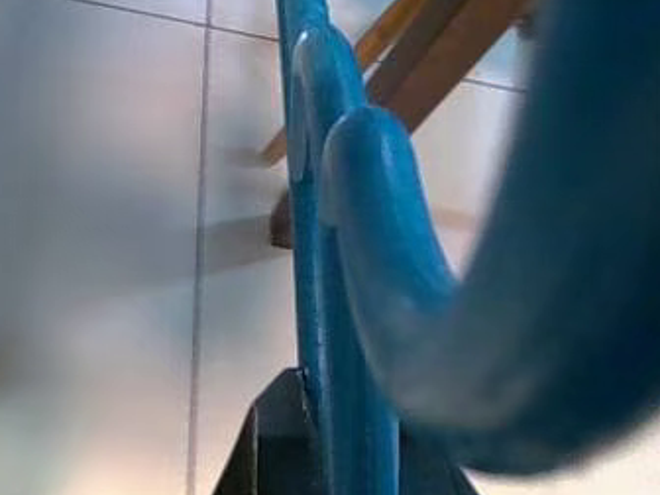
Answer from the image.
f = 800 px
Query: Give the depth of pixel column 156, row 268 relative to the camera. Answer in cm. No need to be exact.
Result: Around 82 cm.
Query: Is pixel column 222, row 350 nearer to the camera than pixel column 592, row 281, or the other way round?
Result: Pixel column 592, row 281.
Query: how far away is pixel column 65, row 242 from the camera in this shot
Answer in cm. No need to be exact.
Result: Around 79 cm.
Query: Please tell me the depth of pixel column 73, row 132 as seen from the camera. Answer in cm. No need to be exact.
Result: Around 84 cm.
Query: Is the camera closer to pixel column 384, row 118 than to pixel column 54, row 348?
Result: Yes.
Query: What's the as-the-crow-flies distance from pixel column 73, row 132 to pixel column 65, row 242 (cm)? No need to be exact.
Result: Around 13 cm.
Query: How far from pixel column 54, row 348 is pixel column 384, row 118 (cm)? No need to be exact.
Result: Around 75 cm.
